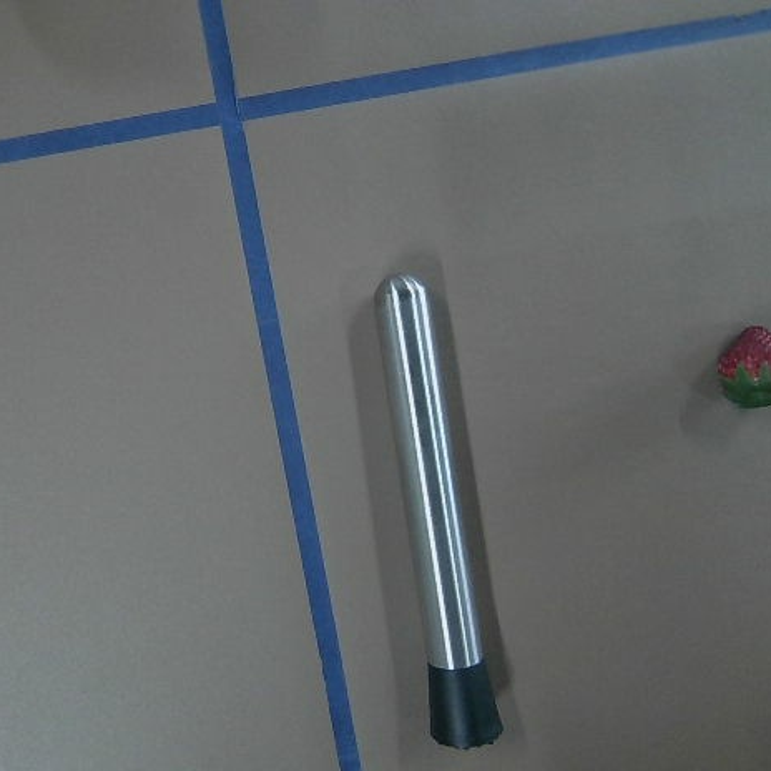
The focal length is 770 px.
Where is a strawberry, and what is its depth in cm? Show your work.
Position in the image: (758, 366)
Endpoints: (746, 328), (769, 404)
Size in pixels = √((769 − 746)² + (404 − 328)²) = 79 px
Real size ≈ 3.6 cm
Distance from the camera = focal length × real size ÷ size in pixels = 770 × 3.6 ÷ 79 = 35.1 cm
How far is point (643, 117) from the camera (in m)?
0.346
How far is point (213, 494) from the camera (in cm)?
35.0
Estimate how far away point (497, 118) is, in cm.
34.4
